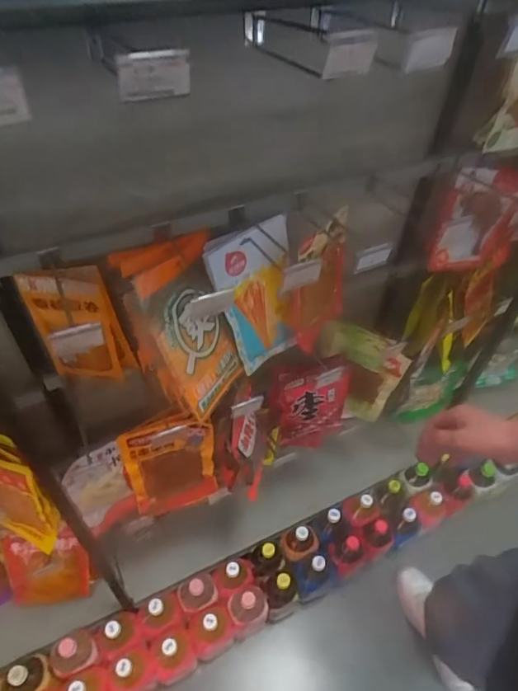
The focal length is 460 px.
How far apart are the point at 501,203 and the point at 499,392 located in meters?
0.870

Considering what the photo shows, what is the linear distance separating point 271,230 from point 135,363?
0.343m

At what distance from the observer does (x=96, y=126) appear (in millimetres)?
676

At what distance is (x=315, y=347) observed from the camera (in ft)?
3.119

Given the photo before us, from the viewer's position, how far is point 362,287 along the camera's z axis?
1.138 m

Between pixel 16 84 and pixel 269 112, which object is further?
pixel 269 112

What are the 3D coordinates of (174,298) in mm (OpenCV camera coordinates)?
(-132, -73, 723)

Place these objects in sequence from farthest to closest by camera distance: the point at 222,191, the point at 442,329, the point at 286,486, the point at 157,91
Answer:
1. the point at 286,486
2. the point at 442,329
3. the point at 222,191
4. the point at 157,91

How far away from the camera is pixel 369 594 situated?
1.246 m

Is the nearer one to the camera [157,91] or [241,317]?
[157,91]

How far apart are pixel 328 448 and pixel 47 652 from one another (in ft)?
2.620

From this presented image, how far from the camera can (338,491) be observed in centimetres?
128.5

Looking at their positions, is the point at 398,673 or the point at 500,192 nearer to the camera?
the point at 500,192

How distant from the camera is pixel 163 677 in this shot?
1.018 meters

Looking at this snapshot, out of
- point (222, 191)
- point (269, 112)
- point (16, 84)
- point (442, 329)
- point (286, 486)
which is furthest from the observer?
point (286, 486)

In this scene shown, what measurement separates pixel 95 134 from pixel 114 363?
0.361 metres

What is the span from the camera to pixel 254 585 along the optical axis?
109.4cm

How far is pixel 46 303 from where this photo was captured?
704 millimetres

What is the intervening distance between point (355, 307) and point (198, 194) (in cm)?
55.4

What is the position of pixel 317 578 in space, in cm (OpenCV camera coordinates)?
(14.2, 55.9, 111.4)

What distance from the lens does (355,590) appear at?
125.9 centimetres

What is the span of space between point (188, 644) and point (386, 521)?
1.830ft

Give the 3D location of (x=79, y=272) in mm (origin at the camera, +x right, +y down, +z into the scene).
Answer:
(-256, -104, 661)
